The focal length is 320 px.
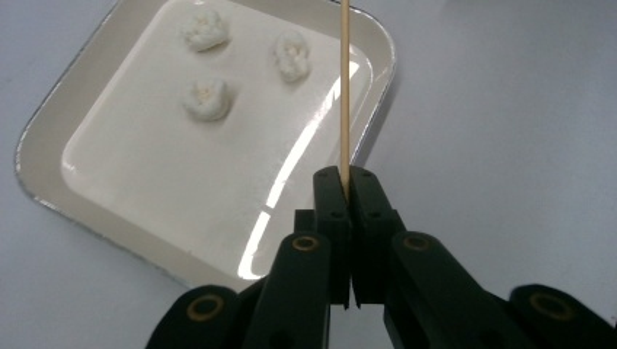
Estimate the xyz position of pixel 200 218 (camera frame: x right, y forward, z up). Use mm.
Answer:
(-53, 154, -21)

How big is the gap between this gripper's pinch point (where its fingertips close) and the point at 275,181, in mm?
50

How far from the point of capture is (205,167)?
160 millimetres

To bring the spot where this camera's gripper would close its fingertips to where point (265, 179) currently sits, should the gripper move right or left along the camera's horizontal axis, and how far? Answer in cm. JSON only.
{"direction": "left", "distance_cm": 3.1}

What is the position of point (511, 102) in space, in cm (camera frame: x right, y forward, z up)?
(10.3, 15.9, 3.7)

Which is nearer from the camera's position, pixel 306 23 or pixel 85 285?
pixel 85 285

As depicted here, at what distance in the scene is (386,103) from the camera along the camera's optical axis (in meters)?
0.164

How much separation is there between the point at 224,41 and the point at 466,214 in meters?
0.156

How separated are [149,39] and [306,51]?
0.302ft

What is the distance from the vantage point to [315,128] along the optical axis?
0.161m

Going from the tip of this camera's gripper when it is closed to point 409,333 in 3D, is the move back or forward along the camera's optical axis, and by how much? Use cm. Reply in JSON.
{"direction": "back", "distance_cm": 4.9}

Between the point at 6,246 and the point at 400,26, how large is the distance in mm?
235

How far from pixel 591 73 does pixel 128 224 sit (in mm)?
243

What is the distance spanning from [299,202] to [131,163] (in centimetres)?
9.0

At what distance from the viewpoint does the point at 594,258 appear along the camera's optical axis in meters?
0.138

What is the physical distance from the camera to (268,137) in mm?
161

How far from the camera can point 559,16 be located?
6.66 inches

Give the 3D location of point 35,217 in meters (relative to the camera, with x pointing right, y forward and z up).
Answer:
(-0.140, 0.161, -0.022)

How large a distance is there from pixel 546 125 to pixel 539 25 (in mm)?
58

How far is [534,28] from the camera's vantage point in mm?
168

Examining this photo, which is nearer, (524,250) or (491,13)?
(524,250)

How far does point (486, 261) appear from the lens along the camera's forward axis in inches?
5.57

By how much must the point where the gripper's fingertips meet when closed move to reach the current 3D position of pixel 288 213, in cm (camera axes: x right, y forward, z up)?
(-1.9, 3.8, -1.1)

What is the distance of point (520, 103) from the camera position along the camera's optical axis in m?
0.159
